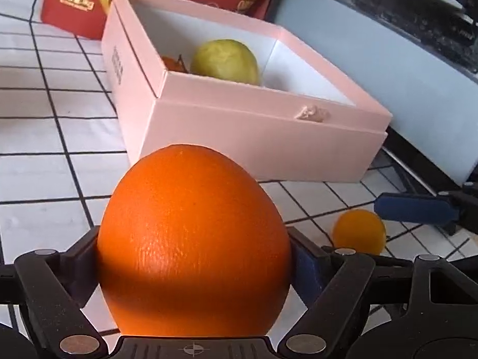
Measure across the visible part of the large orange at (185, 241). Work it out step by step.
True size ≈ 6.2 cm
Edges: (95, 237), (290, 247)
Size in pixels = sqrt((290 - 95)^2 + (247 - 237)^2) = 195 px
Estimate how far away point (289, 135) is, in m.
0.25
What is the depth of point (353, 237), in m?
0.21
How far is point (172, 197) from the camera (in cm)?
11.6
